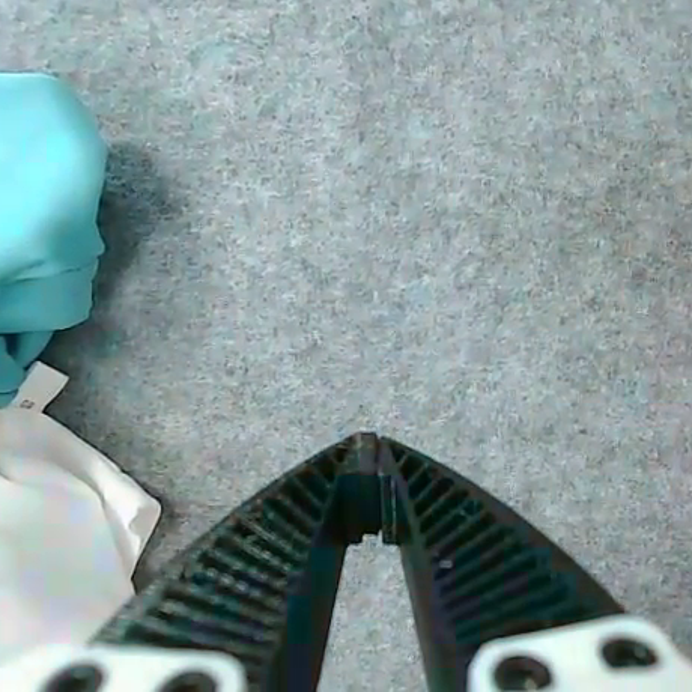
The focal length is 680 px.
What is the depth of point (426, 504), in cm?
10.7
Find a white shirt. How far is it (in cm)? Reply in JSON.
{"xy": [18, 558], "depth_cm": 19.6}
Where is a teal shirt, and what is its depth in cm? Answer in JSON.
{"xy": [11, 212], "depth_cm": 18.7}
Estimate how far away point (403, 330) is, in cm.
23.3
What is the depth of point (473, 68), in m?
0.23
